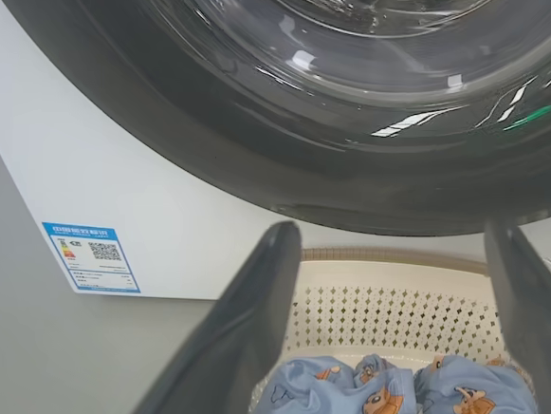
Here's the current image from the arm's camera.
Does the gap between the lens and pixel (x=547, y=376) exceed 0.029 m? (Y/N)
Y
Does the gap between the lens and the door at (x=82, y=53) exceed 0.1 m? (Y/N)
Y
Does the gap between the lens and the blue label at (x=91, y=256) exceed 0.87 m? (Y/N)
N
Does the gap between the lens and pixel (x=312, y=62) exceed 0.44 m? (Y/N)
N
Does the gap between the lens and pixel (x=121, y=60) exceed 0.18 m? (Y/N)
Y
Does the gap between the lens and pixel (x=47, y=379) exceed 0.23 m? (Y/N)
Y
